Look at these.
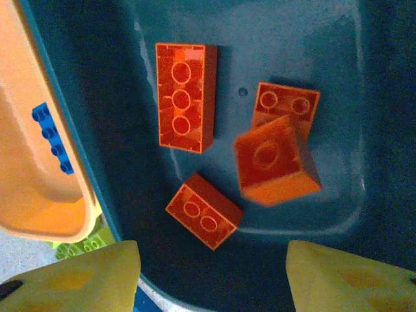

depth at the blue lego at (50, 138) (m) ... 0.207
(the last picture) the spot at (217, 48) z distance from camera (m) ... 0.154
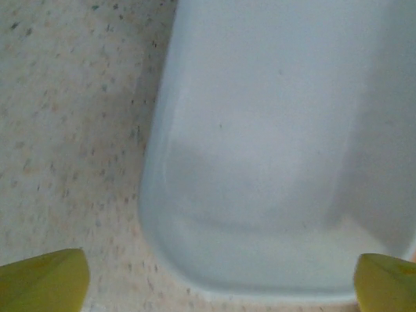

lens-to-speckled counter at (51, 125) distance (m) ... 0.170
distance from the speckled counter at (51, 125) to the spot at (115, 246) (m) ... 0.081
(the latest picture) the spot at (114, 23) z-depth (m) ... 0.171
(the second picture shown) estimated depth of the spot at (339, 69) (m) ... 0.213
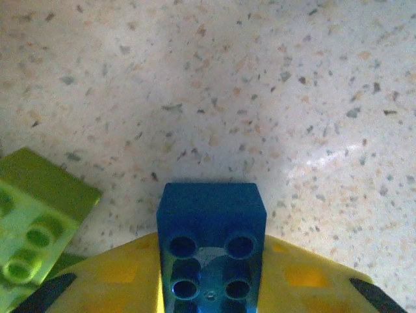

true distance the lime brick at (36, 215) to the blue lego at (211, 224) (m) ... 0.053
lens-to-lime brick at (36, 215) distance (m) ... 0.076
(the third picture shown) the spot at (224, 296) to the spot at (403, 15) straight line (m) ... 0.102
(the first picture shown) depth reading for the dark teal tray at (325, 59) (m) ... 0.136
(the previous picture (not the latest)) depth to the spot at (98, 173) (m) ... 0.181
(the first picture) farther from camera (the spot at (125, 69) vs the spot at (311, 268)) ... spot at (125, 69)
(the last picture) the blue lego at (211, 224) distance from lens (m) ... 0.074
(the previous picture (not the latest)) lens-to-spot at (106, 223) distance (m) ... 0.187
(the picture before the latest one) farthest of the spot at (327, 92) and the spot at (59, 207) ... spot at (327, 92)
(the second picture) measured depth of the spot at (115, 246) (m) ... 0.191
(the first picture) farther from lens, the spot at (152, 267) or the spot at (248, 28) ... spot at (152, 267)
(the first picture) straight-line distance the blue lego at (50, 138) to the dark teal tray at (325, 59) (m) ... 0.208
